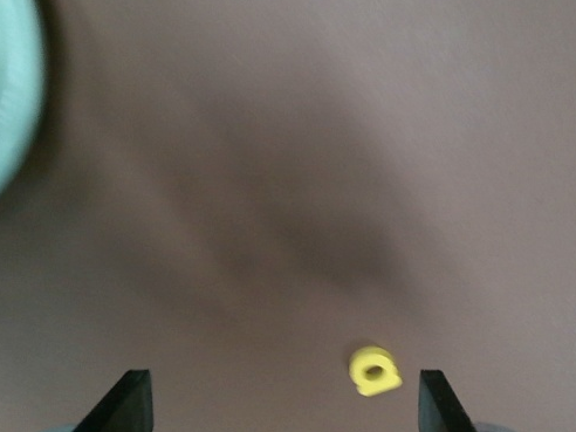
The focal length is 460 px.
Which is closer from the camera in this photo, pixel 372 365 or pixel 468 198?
pixel 468 198

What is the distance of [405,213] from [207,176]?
10.4cm

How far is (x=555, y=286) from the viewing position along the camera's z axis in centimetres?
23.5

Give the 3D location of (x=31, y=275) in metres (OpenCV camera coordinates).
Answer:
(-0.145, 0.034, 0.264)

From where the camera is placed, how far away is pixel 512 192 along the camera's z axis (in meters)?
0.223

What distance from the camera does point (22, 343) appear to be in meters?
0.279

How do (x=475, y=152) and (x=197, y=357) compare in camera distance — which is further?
(x=197, y=357)

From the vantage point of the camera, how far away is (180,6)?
0.700 ft

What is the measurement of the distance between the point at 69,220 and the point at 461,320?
8.71 inches

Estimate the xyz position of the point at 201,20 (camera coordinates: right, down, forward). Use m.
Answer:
(-0.040, -0.092, 0.214)

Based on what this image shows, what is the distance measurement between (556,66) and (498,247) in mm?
93

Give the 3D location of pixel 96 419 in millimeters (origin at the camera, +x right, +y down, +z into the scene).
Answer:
(-50, 53, 122)

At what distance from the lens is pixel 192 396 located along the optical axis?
278 millimetres

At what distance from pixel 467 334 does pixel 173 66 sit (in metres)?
0.210

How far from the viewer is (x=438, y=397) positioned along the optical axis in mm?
127

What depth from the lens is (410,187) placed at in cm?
22.8

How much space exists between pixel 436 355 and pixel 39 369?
23.6 cm

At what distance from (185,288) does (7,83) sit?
13.4cm

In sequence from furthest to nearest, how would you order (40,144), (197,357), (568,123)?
(197,357), (40,144), (568,123)

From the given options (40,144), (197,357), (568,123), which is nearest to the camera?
(568,123)

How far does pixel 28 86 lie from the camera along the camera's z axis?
8.57 inches

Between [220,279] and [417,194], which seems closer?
[417,194]

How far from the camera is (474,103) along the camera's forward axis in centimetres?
21.2
